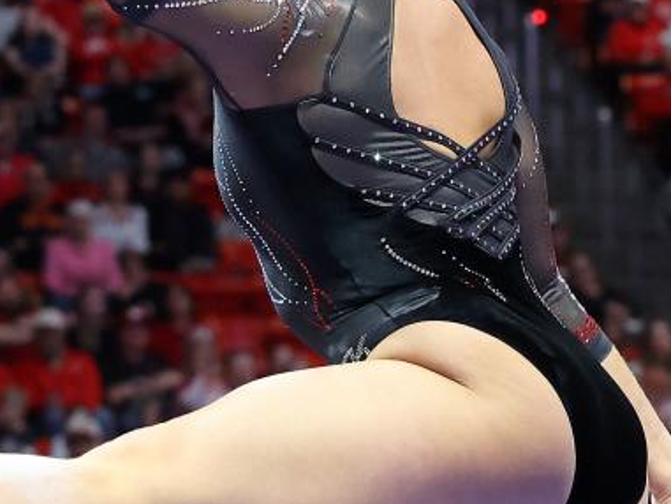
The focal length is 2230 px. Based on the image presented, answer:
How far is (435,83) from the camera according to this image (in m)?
3.08

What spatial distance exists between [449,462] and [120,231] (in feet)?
28.6

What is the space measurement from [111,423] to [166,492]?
762 cm

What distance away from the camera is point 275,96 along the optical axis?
300 cm

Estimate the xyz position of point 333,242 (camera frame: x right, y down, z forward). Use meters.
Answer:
(0.00, -0.01, 3.11)

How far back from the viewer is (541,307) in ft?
10.9

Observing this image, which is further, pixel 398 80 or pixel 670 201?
pixel 670 201

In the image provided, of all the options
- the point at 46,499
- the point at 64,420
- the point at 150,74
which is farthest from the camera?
the point at 150,74

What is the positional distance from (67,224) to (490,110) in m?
8.26

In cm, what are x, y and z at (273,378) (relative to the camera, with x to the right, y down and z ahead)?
(-8, 17, 296)

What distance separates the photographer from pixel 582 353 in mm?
3211

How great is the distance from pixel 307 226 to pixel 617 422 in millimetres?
515

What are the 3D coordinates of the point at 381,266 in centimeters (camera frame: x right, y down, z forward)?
(6, 2, 310)

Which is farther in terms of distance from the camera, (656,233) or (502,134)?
(656,233)

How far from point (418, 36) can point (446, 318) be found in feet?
1.27

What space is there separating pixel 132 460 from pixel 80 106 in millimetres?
9539

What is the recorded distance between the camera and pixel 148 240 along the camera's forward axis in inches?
461

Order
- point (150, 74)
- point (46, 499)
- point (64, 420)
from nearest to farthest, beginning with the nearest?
1. point (46, 499)
2. point (64, 420)
3. point (150, 74)

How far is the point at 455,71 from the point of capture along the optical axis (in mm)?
3110

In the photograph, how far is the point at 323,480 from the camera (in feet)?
9.32

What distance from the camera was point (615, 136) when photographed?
14.3 metres

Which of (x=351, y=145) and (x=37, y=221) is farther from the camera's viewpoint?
(x=37, y=221)

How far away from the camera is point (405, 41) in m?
3.07
